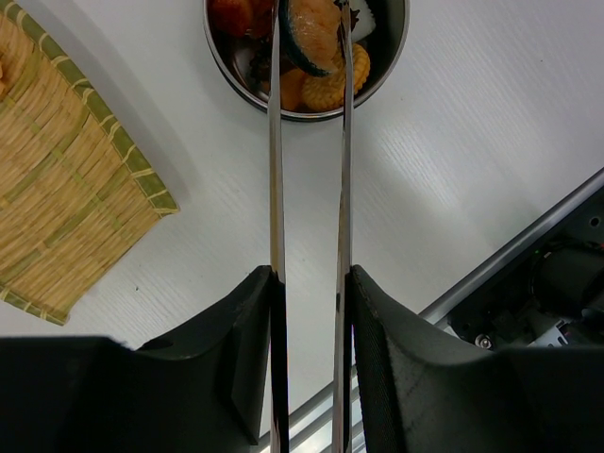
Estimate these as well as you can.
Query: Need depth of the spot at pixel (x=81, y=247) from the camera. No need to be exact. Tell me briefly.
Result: Relative to the camera, the spot at pixel (x=81, y=247) sits at a depth of 260 mm.
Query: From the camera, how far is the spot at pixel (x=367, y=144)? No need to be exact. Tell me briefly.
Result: In camera coordinates, the spot at pixel (x=367, y=144) has a depth of 288 mm.
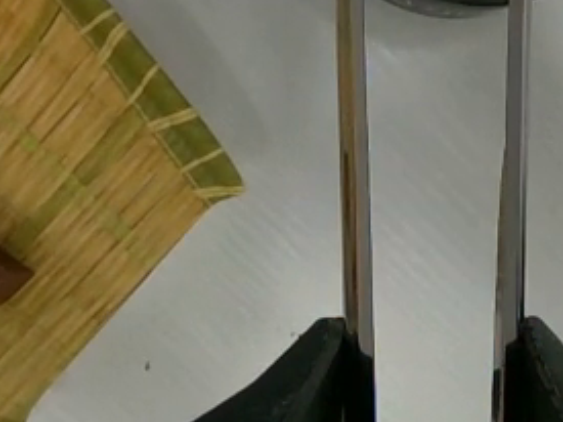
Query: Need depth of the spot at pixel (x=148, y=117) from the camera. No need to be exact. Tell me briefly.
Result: Relative to the camera, the spot at pixel (x=148, y=117) sits at a depth of 288 mm.
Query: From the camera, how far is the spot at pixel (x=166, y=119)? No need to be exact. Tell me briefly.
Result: In camera coordinates, the spot at pixel (x=166, y=119) has a depth of 286 mm.
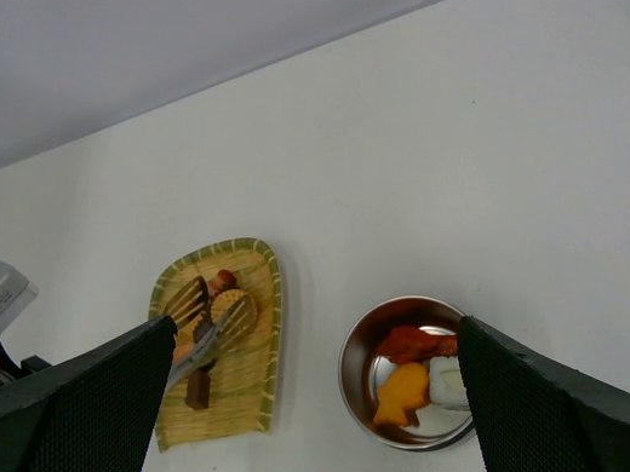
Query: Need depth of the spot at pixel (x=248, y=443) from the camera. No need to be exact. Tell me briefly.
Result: Relative to the camera, the spot at pixel (x=248, y=443) sits at a depth of 454 mm.
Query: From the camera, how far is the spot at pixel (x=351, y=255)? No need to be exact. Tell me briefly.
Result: In camera coordinates, the spot at pixel (x=351, y=255) has a depth of 500 mm.
